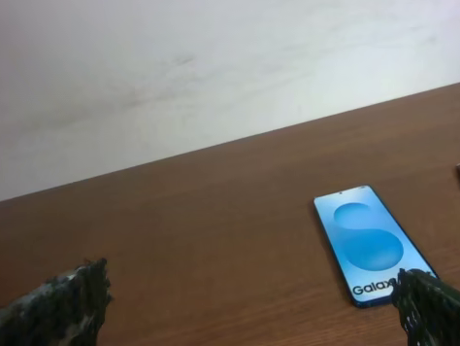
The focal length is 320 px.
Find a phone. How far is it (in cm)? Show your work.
Pixel: (375, 249)
Opposite edges: (336, 256), (402, 229)
Apparent span = sqrt((402 - 336)**2 + (256 - 229)**2) = 71 px
True span ~ 7.5 cm
Distance = focal length * true span / apparent span = 320 * 7.5 / 71 = 33.8 cm
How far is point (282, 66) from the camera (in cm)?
57.6
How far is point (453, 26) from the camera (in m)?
0.575
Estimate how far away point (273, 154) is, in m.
0.547
